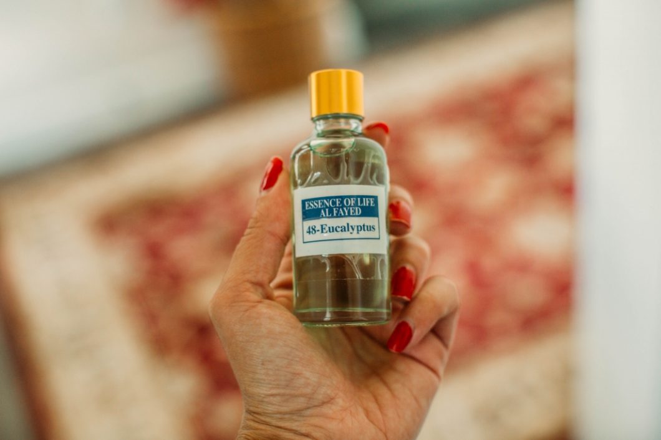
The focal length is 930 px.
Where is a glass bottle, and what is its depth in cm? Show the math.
Pixel: (340, 210)
Opposite edges: (336, 69), (342, 323)
Span in the image = sqrt((342 - 336)^2 + (323 - 69)^2) = 254 px
Actual span ≈ 9.8 cm
Depth = focal length * actual span / span in the image = 930 * 9.8 / 254 = 35.9 cm
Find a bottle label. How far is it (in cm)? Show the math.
Pixel: (340, 220)
Opposite edges: (294, 220), (385, 219)
Span in the image = sqrt((385 - 294)^2 + (220 - 219)^2) = 91 px
Actual span ≈ 3.4 cm
Depth = focal length * actual span / span in the image = 930 * 3.4 / 91 = 34.7 cm
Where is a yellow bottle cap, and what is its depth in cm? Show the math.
Pixel: (336, 91)
Opposite edges: (310, 91), (362, 91)
Span in the image = 362 - 310 = 52 px
Actual span ≈ 2.0 cm
Depth = focal length * actual span / span in the image = 930 * 2.0 / 52 = 35.8 cm
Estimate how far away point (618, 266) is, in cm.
41.5
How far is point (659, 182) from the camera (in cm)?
36.9
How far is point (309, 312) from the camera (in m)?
0.361
